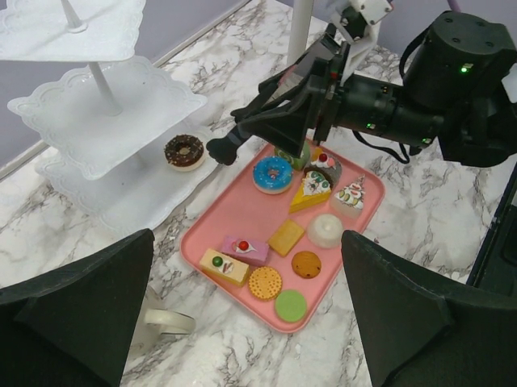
[INFO] TCP approach offset of the blue donut at (x=271, y=171): 28.9 cm
[INFO] lateral move to align with the beige mug at (x=157, y=322): left 10.8 cm
[INFO] lateral correction for the small brown pastry at (x=186, y=153): left
[INFO] TCP to the yellow cake slice at (x=315, y=189) along tool axis: 24.8 cm
[INFO] end effector to the beige mug at (x=157, y=322) axial: 3.6 cm
[INFO] the pink tray at (x=245, y=213) distance along gripper axis: 22.9 cm
[INFO] distance from camera to the small brown pastry at (x=186, y=153): 54.5 cm
